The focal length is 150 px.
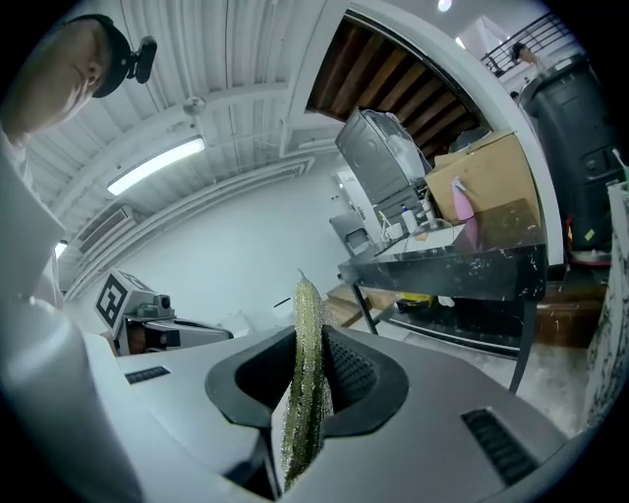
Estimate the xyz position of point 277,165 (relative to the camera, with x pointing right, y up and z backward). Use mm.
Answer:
(-584, 1457, -2267)

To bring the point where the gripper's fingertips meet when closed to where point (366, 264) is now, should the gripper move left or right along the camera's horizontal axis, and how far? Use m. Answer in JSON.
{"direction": "right", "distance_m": 0.286}

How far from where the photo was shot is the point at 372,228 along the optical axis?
2968mm

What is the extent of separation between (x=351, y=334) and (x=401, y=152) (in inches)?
58.03

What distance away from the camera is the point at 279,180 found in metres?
2.726

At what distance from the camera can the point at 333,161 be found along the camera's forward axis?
311.1cm

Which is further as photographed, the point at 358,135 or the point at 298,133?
the point at 298,133

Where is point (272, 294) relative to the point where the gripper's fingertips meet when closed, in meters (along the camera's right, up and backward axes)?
(-0.664, -0.670, -2.316)

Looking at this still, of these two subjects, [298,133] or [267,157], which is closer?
[298,133]

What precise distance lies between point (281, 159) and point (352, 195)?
1605 mm

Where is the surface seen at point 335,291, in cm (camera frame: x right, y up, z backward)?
(42.3, -72.0, -262.4)

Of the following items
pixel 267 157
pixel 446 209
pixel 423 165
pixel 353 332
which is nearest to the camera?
pixel 353 332

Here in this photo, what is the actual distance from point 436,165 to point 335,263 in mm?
2197

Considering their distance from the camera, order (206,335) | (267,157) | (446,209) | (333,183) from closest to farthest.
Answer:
1. (206,335)
2. (446,209)
3. (267,157)
4. (333,183)

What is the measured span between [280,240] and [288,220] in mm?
399

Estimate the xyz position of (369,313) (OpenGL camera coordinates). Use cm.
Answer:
(41.9, -46.0, -101.1)

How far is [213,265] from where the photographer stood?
2.220m

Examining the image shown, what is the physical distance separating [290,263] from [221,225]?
1.391 metres

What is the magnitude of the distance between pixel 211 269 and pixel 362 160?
2.640m

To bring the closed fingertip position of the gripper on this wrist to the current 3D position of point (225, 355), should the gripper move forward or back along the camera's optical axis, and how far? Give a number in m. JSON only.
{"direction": "back", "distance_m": 0.051}

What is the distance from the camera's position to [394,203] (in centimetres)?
121.5

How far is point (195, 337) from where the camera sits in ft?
0.407

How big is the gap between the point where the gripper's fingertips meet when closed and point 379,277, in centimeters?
67.4

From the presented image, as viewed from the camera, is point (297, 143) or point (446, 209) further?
point (297, 143)

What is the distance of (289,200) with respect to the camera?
272.9cm

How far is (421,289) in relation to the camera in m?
0.482

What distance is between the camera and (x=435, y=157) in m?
0.870
